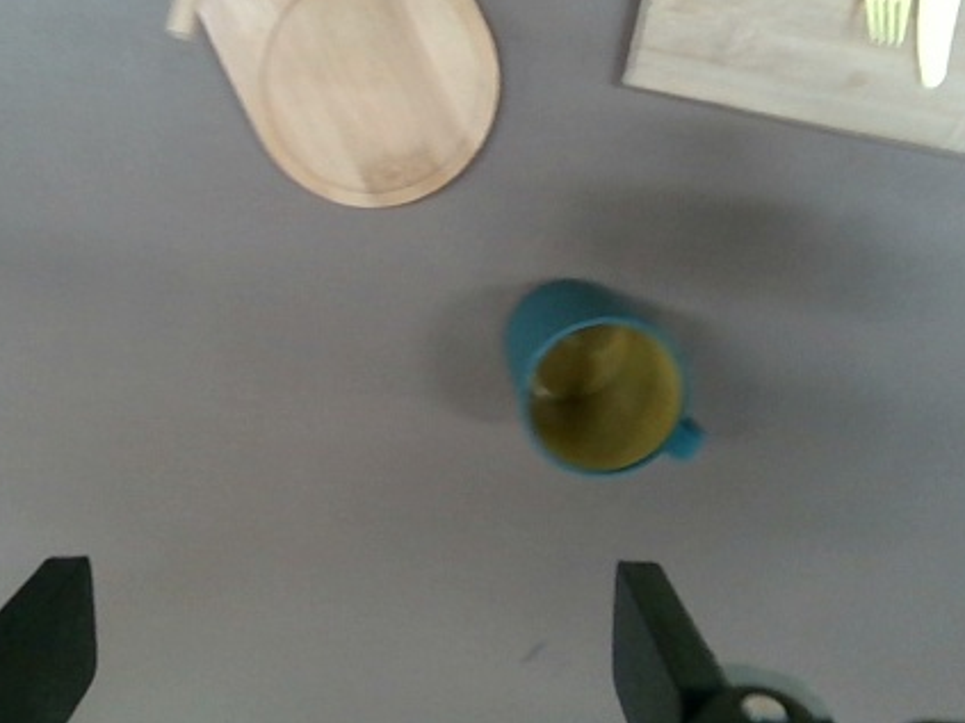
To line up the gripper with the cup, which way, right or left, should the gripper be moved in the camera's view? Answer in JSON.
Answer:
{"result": "right"}
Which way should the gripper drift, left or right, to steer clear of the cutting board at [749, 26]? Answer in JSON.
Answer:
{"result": "left"}
